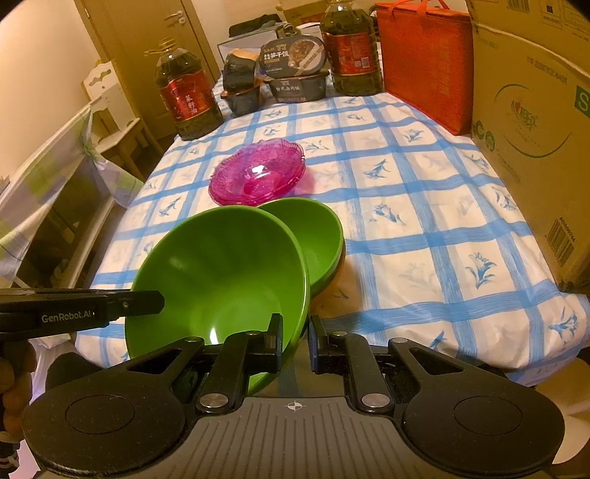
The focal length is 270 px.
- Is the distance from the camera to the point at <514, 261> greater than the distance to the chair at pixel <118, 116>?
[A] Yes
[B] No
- [B] No
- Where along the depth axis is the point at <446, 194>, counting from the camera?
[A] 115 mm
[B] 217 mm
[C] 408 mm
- [C] 408 mm
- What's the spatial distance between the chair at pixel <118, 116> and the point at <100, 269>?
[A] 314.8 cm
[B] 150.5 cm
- [B] 150.5 cm
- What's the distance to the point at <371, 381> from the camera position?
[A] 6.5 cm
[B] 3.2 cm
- [A] 6.5 cm
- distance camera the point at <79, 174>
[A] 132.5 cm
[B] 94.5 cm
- [B] 94.5 cm
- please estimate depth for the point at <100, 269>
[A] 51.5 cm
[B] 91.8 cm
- [A] 51.5 cm
